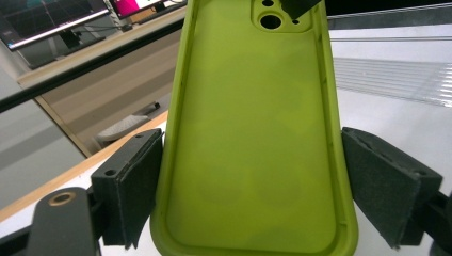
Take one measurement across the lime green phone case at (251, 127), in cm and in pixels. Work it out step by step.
Real span: about 6.8 cm
Opposite edges: (167, 127), (339, 127)
Span in pixels = 339 - 167 = 172 px
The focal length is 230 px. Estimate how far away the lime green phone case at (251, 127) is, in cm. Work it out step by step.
Distance from the camera = focal length * real span / span in pixels = 230 * 6.8 / 172 = 9.1 cm
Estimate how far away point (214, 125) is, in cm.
9.9
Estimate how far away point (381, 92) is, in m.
0.29
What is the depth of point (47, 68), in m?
1.10
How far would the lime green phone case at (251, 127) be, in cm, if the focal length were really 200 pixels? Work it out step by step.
Distance from the camera = focal length * real span / span in pixels = 200 * 6.8 / 172 = 7.9 cm
